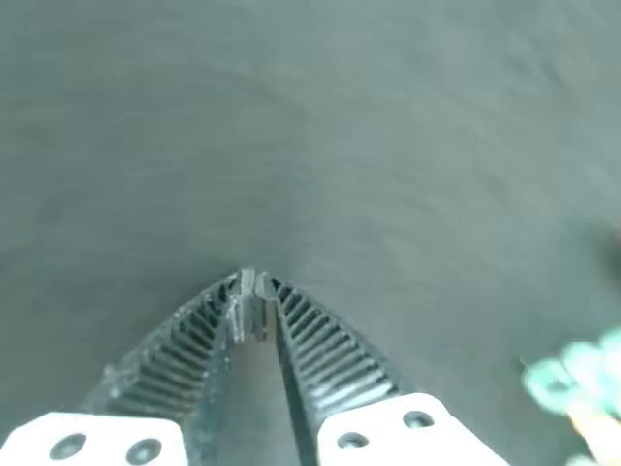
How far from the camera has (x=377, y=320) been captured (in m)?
0.14

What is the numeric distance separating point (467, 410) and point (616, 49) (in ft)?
0.38

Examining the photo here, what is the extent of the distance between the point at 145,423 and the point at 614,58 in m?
0.15

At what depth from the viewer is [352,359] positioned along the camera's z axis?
0.305 ft

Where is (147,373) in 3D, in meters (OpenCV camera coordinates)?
(-0.032, 0.030, 0.093)

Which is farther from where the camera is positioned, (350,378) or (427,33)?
(427,33)

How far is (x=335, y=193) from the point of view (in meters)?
0.14

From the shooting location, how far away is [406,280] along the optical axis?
0.14 meters

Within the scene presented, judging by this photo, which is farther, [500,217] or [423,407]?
[500,217]

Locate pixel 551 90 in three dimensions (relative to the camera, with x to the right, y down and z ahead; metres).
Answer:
(0.075, -0.040, 0.131)

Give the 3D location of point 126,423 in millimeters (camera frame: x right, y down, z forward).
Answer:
(-31, 35, 78)

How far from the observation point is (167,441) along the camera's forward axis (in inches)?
2.98

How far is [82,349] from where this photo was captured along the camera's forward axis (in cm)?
15.0

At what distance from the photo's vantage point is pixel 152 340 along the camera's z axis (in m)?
0.10

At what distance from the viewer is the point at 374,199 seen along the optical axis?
0.14 meters

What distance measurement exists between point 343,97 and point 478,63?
4.1 cm

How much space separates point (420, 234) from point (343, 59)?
59mm

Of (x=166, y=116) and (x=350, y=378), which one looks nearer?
(x=350, y=378)

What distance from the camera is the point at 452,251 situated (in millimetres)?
136

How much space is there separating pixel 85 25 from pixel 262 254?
9.3 centimetres

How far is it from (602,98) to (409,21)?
0.199 ft
